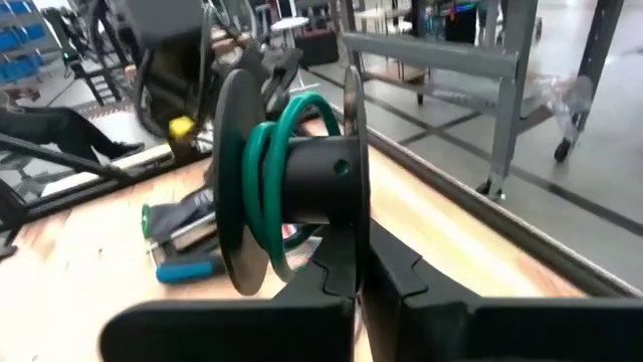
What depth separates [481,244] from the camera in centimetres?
41.6

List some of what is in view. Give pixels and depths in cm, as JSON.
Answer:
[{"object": "black spool", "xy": [291, 186], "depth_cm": 10.2}]

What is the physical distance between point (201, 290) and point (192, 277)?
0.083ft

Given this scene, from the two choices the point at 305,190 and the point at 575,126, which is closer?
the point at 305,190

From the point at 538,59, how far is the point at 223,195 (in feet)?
12.110

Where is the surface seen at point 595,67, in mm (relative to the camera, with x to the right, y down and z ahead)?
(1266, -508, 1481)

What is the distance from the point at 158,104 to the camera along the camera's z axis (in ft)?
1.081

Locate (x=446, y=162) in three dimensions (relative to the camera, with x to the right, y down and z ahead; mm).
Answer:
(765, -99, 1957)

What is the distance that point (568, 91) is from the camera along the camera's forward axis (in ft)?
4.660

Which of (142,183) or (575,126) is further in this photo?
(575,126)

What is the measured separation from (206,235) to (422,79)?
170.5 centimetres

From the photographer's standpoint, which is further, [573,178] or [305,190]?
[573,178]

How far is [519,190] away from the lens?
1624 millimetres

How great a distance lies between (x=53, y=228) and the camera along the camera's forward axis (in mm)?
659

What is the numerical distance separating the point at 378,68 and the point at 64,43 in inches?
80.28

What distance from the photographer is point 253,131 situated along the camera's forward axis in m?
0.110

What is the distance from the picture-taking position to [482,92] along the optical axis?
1.519m

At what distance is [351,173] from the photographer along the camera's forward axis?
0.098 m
